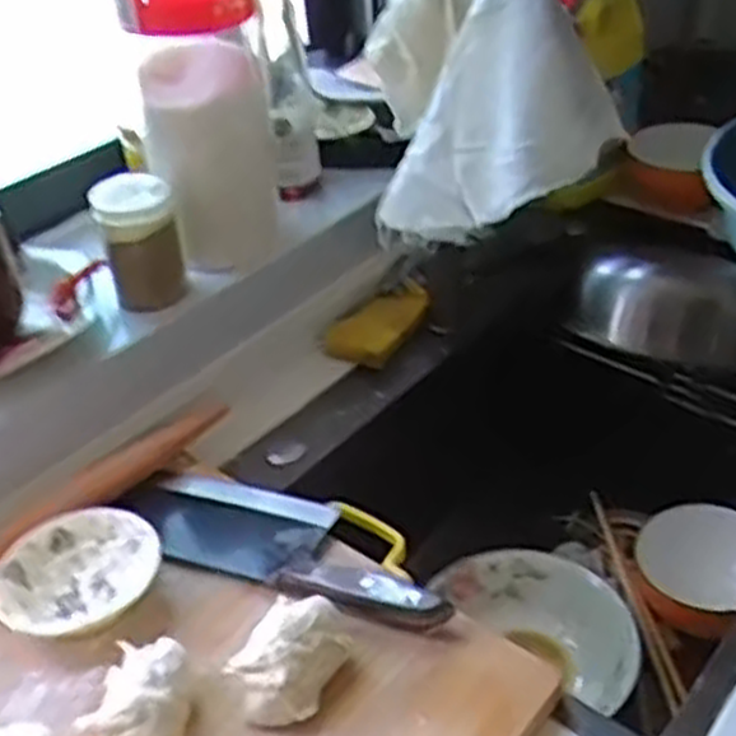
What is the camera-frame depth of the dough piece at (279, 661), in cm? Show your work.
Edges: (335, 606), (244, 720)
True size across the line of sight: about 9.3 cm
Size in the image = sqrt((335 - 244)^2 + (720 - 606)^2) = 146 px
Focal length: about 990 px
Depth = focal length * true size / size in the image = 990 * 9.3 / 146 = 63.1 cm
